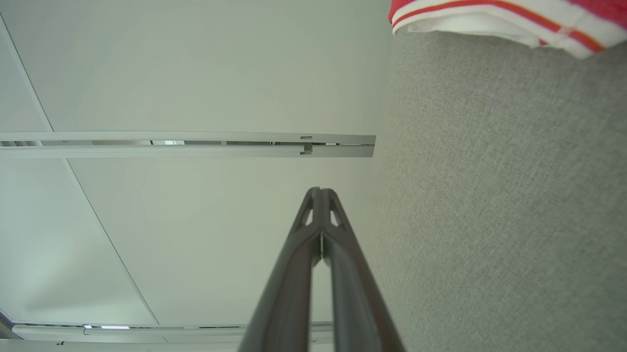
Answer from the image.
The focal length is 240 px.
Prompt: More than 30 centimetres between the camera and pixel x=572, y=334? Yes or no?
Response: No.

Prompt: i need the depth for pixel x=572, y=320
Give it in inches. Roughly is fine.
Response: 4

